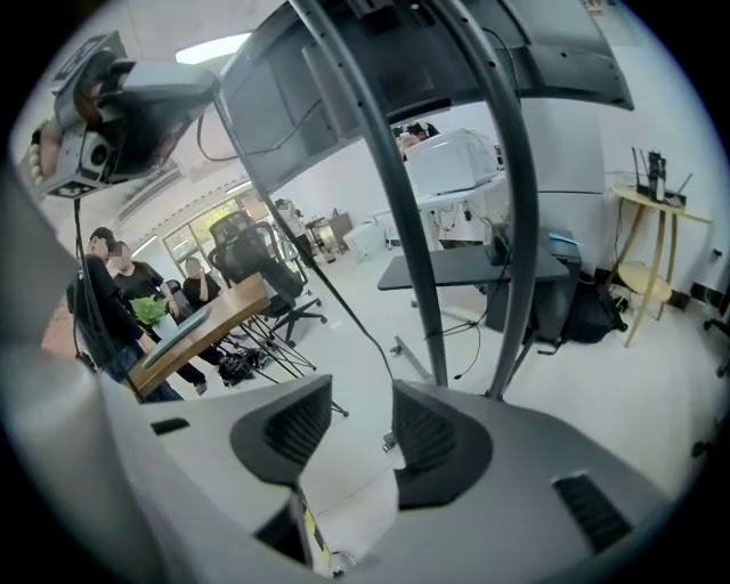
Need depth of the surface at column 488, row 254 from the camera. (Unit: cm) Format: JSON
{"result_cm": 39.7}
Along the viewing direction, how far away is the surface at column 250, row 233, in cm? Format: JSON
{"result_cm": 101.2}
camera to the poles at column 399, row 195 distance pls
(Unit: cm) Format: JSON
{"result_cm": 27.3}
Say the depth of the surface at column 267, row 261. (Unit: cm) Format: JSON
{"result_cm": 117.2}
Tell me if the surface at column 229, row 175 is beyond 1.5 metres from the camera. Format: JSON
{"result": true}
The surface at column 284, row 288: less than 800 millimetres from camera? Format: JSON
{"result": false}
